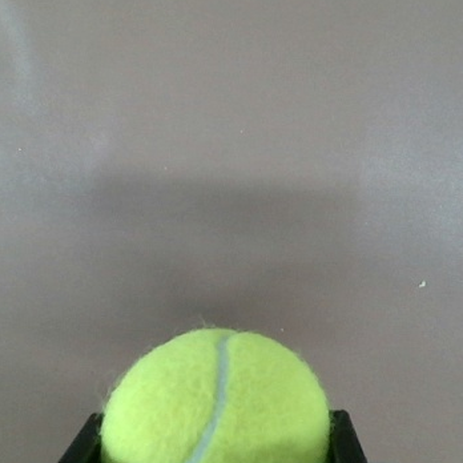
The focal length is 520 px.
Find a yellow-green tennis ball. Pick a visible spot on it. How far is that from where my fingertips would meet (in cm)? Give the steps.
Where the fingertips would meet: at (219, 433), depth ≈ 16.4 cm
Yellow-green tennis ball: at (216, 423), depth ≈ 12.7 cm
Ahead = object depth − fingertip depth = 12.7 − 16.4 = -3.7 cm
Right of the fingertips ≈ 0.2 cm
Down from the fingertips ≈ -1.6 cm
Straight-line distance = √(ahead² + right² + down²) = √((-3.7)² + 0.2² + (-1.6)²) = 4.0 cm
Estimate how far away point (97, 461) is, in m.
0.139
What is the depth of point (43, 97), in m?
0.421
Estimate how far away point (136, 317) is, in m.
0.417
